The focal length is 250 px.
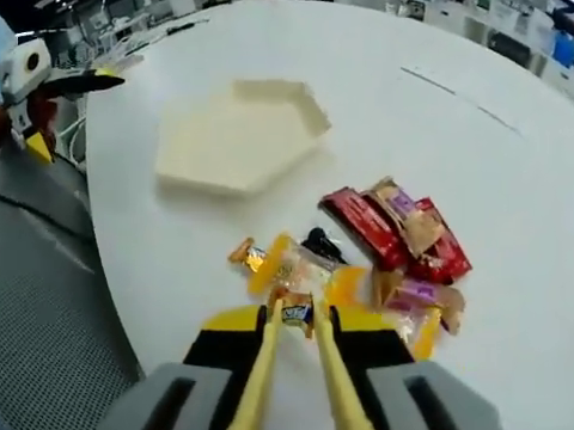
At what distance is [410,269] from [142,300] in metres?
0.23

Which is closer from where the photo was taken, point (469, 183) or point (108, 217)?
point (469, 183)

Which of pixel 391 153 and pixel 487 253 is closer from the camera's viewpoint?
pixel 487 253

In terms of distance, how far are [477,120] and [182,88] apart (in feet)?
1.77

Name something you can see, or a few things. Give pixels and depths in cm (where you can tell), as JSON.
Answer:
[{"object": "container", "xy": [238, 136], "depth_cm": 29.9}, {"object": "small wrapped candy", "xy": [297, 312]}]

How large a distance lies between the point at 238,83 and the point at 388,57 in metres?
0.34

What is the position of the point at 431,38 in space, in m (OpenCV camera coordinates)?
(0.449, -0.548, 0.548)

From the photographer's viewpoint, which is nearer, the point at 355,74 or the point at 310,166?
the point at 310,166

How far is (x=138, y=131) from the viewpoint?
351 millimetres

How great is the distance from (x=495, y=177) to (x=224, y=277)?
1.070 ft

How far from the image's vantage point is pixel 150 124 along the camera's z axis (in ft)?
1.18

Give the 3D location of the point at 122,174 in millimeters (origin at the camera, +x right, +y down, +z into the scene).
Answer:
(-230, -51, 294)

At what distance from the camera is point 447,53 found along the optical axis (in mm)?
471

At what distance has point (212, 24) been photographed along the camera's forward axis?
31.82 inches

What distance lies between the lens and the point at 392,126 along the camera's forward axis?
0.29 meters

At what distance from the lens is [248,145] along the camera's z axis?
28.8 centimetres

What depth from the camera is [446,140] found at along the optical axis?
0.27 m

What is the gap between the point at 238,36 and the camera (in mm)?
610
